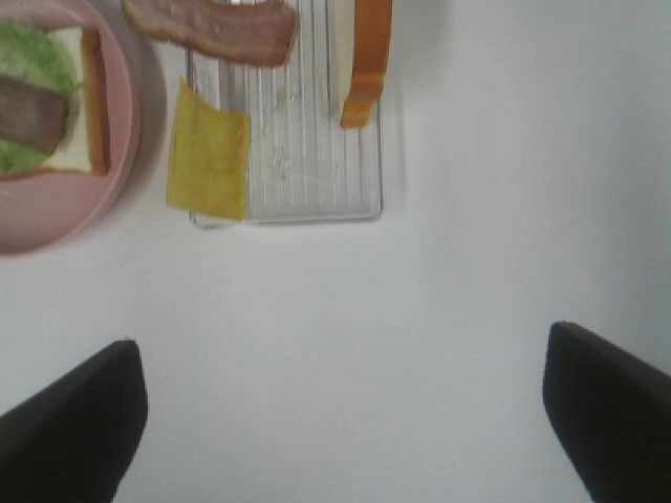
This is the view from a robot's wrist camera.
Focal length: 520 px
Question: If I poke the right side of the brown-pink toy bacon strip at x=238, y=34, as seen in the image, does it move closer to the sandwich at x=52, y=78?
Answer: Yes.

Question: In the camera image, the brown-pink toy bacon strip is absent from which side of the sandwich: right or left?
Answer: Left.

